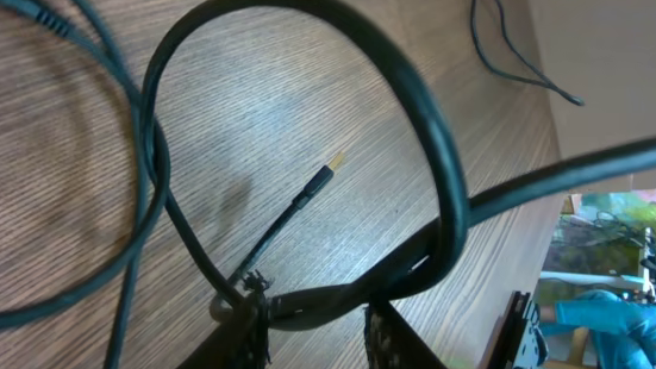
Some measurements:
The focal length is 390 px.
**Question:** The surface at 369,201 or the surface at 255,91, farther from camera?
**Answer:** the surface at 369,201

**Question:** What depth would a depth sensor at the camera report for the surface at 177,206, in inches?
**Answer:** 7.9 inches

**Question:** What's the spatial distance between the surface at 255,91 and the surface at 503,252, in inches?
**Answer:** 17.3 inches

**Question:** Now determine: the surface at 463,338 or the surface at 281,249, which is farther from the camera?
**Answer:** the surface at 463,338

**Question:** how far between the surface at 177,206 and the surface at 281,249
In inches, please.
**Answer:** 3.1 inches

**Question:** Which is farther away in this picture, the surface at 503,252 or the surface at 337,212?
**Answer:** the surface at 503,252

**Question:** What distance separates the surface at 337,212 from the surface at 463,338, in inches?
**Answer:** 10.1 inches

